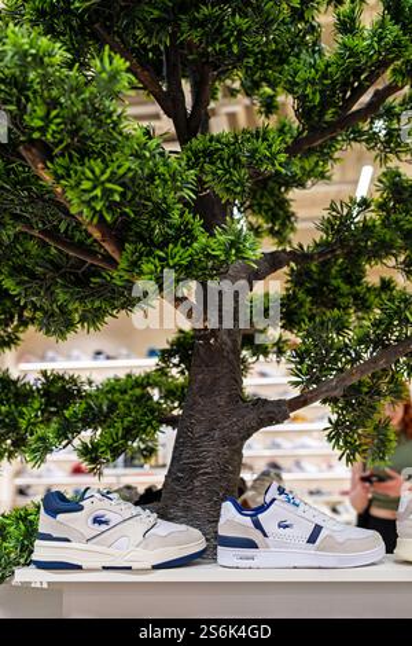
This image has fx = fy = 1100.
- lens-to-rubber sole seen at (111, 557) distance: 1.93 m
- camera depth of the tree branch seen at (94, 228): 1.87 m
- distance from the tree branch seen at (94, 228) to point (363, 551): 0.74 m
- extra depth of point (385, 215) over the white sneaker with navy blue accent seen at (109, 535): 0.51 m
- the thick tree trunk depth estimate: 2.17 m
- point (363, 551) depth: 1.95 m
